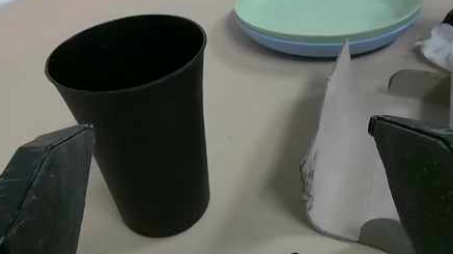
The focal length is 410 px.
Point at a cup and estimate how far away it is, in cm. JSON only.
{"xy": [156, 92], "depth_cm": 17.5}
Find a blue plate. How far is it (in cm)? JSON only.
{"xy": [310, 50], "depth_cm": 35.7}
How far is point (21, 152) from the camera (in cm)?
7.7
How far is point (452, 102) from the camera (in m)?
0.250
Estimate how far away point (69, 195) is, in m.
0.083
